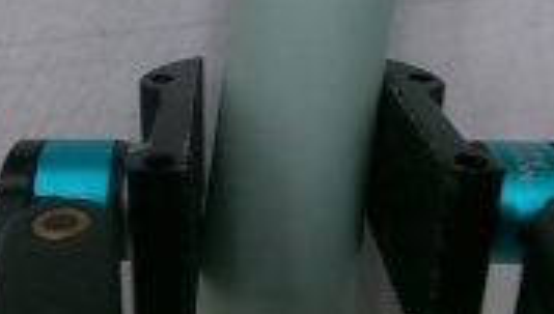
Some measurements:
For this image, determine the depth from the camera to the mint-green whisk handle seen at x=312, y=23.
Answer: 8.6 centimetres from the camera.
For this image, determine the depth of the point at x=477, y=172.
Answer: 7.3 centimetres from the camera.
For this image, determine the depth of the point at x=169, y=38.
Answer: 11.1 centimetres from the camera.
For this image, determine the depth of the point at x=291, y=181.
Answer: 8.9 centimetres from the camera.
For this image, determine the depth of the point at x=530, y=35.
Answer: 11.6 centimetres from the camera.
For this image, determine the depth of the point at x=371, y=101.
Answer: 9.1 centimetres from the camera.
